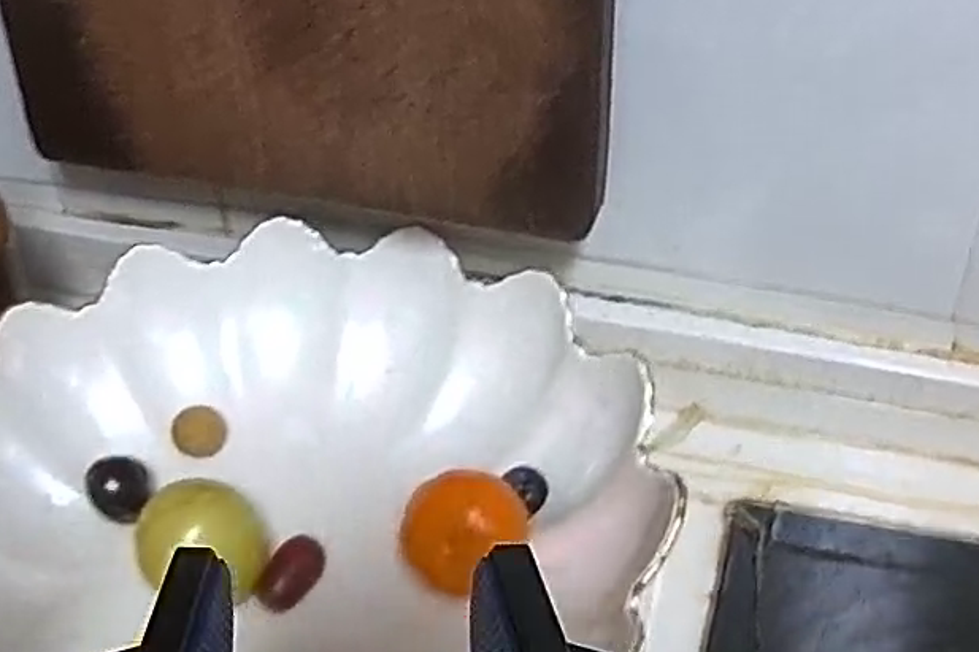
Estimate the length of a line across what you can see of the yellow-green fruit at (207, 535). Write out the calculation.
Physical span ≈ 4.7 cm
Edges: (134, 530), (267, 540)
Span in pixels = √((267 − 134)² + (540 − 530)²) = 133 px
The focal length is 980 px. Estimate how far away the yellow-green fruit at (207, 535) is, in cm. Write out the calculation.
Depth = focal length × physical span / span in pixels = 980 × 4.7 / 133 = 34.6 cm
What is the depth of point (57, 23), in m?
0.40
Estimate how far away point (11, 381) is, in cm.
39.2
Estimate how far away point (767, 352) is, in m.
0.38
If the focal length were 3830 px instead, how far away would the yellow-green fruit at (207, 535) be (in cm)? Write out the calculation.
Depth = focal length × physical span / span in pixels = 3830 × 4.7 / 133 = 135.3 cm
